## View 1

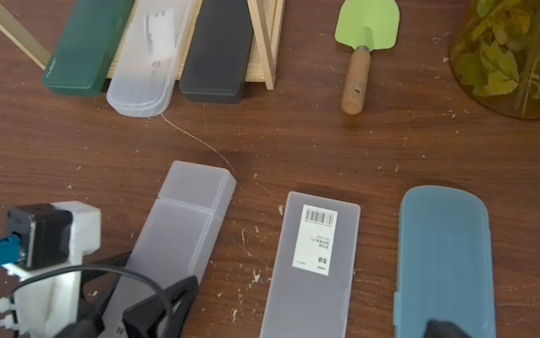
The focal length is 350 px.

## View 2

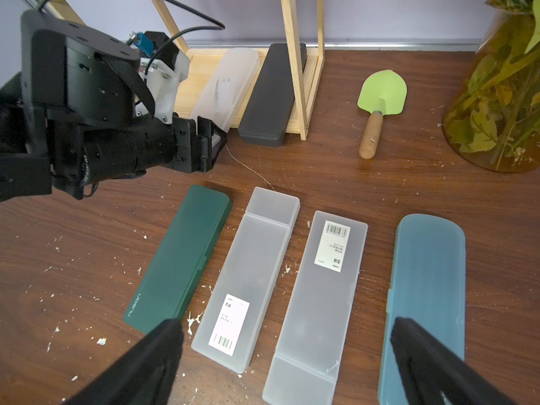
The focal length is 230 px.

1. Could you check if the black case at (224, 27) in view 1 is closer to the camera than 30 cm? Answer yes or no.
no
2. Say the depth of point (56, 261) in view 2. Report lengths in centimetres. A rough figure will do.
Somewhere near 41 cm.
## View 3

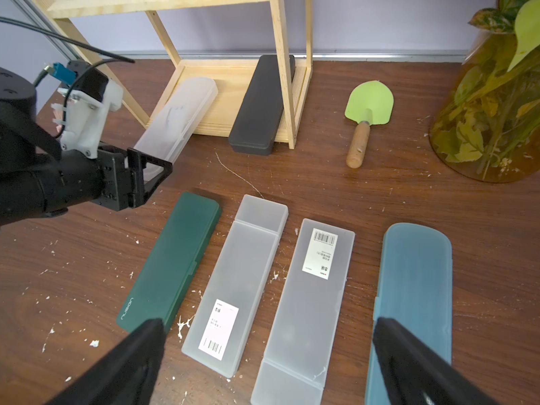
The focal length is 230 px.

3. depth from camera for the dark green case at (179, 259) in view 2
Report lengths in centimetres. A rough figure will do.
About 33 cm.
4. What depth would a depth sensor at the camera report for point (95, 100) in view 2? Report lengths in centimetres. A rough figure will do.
It's roughly 20 cm from the lens.
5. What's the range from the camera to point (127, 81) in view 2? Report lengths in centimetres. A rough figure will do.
It's about 20 cm away.
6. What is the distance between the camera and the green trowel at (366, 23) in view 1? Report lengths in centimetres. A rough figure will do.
The depth is 45 cm.
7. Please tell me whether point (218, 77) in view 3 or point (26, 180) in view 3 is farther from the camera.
Looks like point (218, 77) in view 3.
